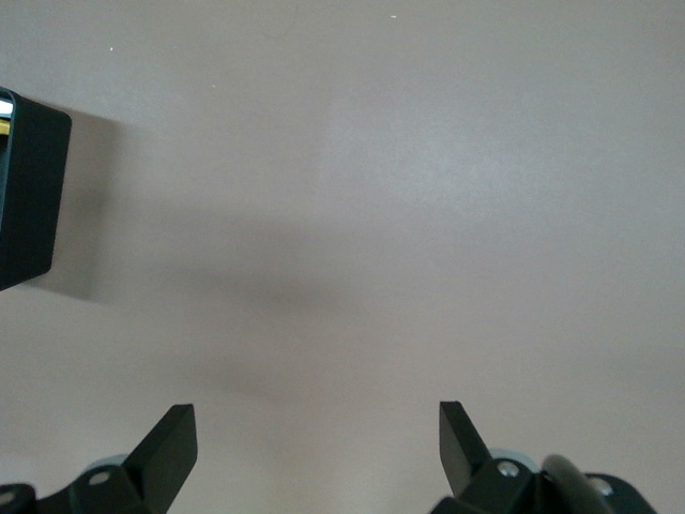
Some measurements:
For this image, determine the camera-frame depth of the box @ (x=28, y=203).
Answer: 49.7 cm
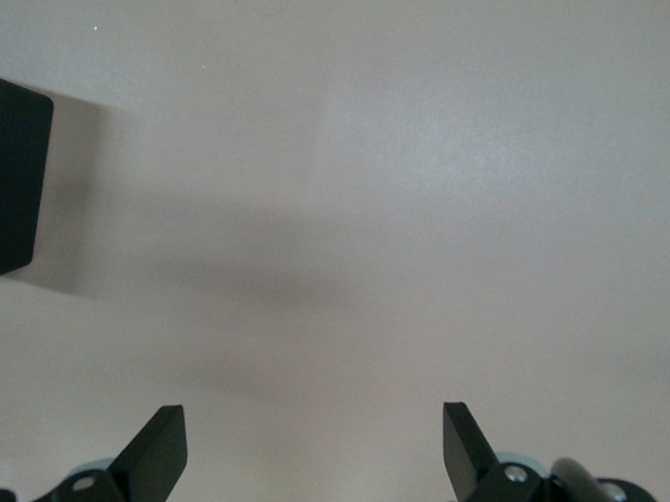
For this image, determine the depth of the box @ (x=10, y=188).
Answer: 50.7 cm
